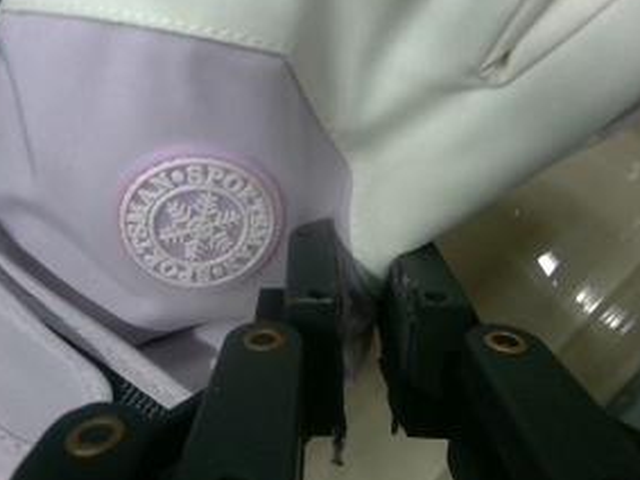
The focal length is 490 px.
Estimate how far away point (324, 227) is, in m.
0.09
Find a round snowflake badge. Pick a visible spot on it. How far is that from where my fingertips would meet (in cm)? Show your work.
Where the fingertips would meet: pixel (345, 270), depth ≈ 11.2 cm
Round snowflake badge: pixel (200, 209), depth ≈ 8.6 cm
Ahead = object depth - fingertip depth = 8.6 - 11.2 = -2.6 cm
Right of the fingertips ≈ -2.8 cm
Down from the fingertips ≈ -1.2 cm
Total distance = √(ahead² + right² + down²) = √((-2.6)² + (-2.8)² + (-1.2)²) = 4.0 cm
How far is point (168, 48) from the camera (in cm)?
7.6
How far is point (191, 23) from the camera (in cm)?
7.5
